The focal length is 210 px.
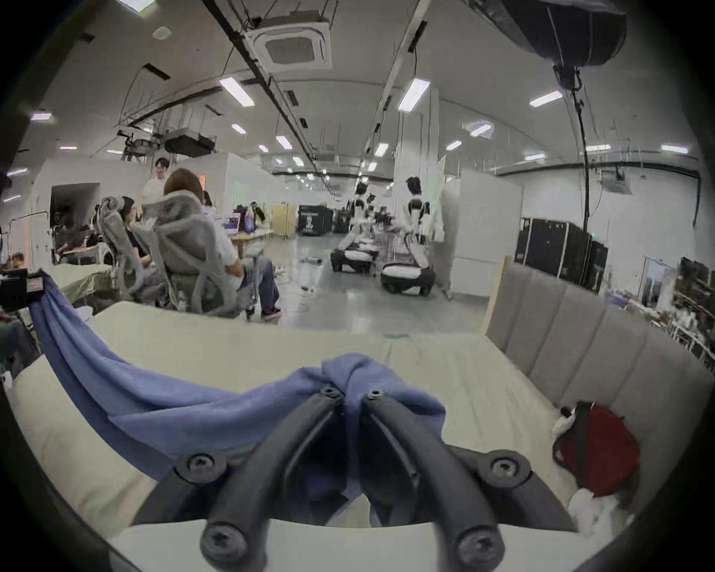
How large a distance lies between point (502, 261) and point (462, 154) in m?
6.903

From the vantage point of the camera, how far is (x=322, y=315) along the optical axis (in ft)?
6.406

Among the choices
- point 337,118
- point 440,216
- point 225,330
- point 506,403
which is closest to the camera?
point 506,403

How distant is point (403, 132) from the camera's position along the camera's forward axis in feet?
14.872

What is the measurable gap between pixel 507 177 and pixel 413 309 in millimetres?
7317

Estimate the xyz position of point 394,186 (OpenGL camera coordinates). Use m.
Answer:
(0.966, 2.581, -5.060)

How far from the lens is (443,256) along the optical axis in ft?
9.577

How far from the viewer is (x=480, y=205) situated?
229.7 centimetres

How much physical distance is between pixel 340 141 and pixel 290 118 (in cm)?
235.8

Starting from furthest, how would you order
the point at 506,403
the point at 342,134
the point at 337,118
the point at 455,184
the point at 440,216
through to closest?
the point at 342,134 > the point at 337,118 > the point at 440,216 > the point at 455,184 > the point at 506,403

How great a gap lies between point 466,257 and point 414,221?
34.42 inches

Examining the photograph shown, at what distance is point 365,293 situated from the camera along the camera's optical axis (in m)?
2.639

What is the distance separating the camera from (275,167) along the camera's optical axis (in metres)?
6.616

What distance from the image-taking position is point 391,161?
20.420 ft

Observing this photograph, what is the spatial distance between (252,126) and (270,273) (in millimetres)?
6519

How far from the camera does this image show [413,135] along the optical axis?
14.838 ft

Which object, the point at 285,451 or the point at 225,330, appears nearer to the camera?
the point at 285,451

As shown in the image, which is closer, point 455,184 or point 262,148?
point 455,184

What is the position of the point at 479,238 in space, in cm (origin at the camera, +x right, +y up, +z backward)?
(159.3, 62.7, -244.8)

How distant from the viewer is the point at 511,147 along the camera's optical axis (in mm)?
4728

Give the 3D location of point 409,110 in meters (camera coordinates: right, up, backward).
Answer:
(1.052, 3.548, -3.229)

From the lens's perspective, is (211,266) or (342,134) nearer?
(211,266)

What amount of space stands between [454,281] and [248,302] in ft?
8.209
